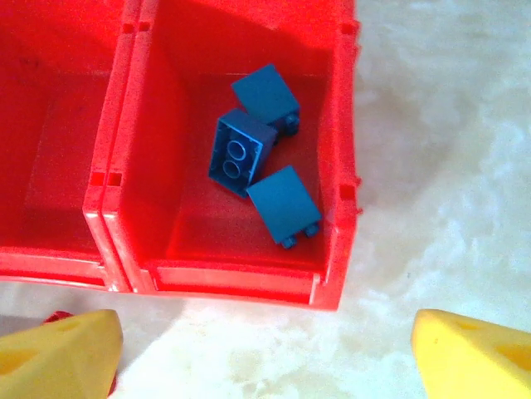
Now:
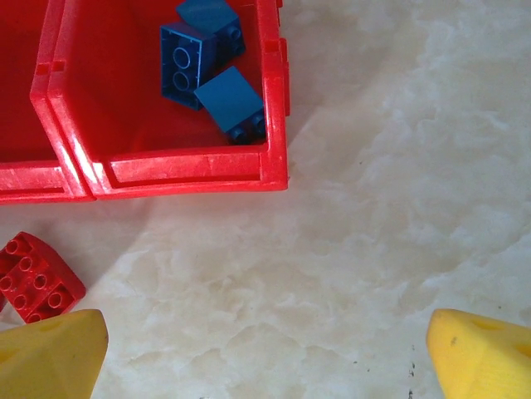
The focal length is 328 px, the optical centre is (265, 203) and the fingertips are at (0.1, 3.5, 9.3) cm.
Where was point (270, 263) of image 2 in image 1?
[306, 372]
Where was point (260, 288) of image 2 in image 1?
[293, 396]
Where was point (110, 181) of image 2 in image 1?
[154, 284]
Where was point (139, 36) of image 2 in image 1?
[189, 103]
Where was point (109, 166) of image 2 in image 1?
[154, 270]
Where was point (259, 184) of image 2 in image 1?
[308, 305]
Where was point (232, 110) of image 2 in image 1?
[286, 220]
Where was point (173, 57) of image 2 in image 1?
[227, 148]
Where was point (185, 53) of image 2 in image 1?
[241, 147]
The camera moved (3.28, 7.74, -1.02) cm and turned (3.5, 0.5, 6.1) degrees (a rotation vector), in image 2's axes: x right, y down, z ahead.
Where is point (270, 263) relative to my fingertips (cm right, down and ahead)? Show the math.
In image 1: (306, 372)
Lens distortion: small
Corrected for the turn = (306, 372) rotated by (-3.5, -0.5, -6.1) degrees = (324, 393)
Disparity in y = 393 - 263 = 130 px
Pixels from centre = 393 - 203 = 190 px
Depth = (focal length · move down - pixels from centre · move ahead) / disparity = (328 · 7.74 - 190 · (-1.02)) / 130 = (2538.72 - (-193.8)) / 130 = 2732.52 / 130 = 21.0 cm
Right of the camera = (x - centre x) · depth / focal length = (270 - 265) · 21.0 / 328 = 0.3 cm
Down from the camera = (y - centre y) · depth / focal length = (263 - 203) · 21.0 / 328 = 3.8 cm
Offset = (right, down, depth) - fingertips = (0.3, 3.8, 21.0) - (0.1, 3.5, 9.3) = (0.2, 0.3, 11.7) cm
Would closing now pinch that exact spot? no
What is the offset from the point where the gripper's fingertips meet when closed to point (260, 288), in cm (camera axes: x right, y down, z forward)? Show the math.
In image 1: (293, 396)
Lens distortion: small
Corrected for the turn = (293, 396) rotated by (-3.5, -0.5, -6.1) degrees = (313, 420)
Disparity in y = 420 - 288 = 132 px
Pixels from centre = 420 - 203 = 217 px
Depth = (focal length · move down - pixels from centre · move ahead) / disparity = (328 · 7.74 - 217 · (-1.02)) / 132 = (2538.72 - (-221.34)) / 132 = 2760.06 / 132 = 20.9 cm
Right of the camera = (x - centre x) · depth / focal length = (260 - 265) · 20.9 / 328 = -0.3 cm
Down from the camera = (y - centre y) · depth / focal length = (288 - 203) · 20.9 / 328 = 5.4 cm
Offset = (right, down, depth) - fingertips = (-0.3, 5.4, 20.9) - (0.1, 3.5, 9.3) = (-0.4, 1.9, 11.6) cm
Would closing now pinch that exact spot? no
